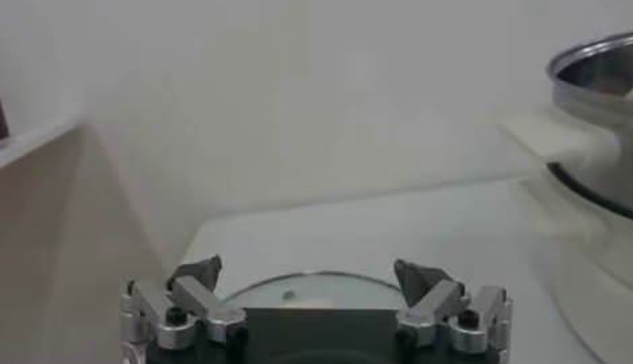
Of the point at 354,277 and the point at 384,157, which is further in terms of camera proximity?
the point at 384,157

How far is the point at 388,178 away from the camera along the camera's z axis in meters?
0.66

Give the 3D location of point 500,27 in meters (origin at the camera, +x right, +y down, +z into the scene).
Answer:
(0.236, -0.199, 0.571)

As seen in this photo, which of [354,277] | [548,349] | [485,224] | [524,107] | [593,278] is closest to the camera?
[593,278]

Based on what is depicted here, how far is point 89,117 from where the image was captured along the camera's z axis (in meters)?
0.65

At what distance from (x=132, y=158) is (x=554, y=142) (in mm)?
584

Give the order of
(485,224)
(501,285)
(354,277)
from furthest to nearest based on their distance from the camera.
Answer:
(485,224) > (354,277) > (501,285)

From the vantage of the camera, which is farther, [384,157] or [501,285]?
[384,157]

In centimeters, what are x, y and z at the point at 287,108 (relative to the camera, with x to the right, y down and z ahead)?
(-4.2, -10.5, 62.6)

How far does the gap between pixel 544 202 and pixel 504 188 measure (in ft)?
0.99

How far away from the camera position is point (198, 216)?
702 mm

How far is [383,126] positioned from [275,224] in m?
0.21

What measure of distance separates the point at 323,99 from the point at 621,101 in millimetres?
403

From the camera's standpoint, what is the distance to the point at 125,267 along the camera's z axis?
29.71 inches

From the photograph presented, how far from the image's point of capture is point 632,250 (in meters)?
0.28

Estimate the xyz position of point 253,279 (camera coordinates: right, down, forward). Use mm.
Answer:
(-74, 113, 519)

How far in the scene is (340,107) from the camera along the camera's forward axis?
0.62 metres

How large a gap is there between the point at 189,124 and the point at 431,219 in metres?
0.37

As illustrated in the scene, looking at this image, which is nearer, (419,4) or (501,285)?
(501,285)

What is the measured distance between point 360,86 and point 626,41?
11.94 inches

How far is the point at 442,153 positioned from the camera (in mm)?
637

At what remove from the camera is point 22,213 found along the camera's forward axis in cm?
72.9

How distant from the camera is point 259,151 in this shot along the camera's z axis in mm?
653
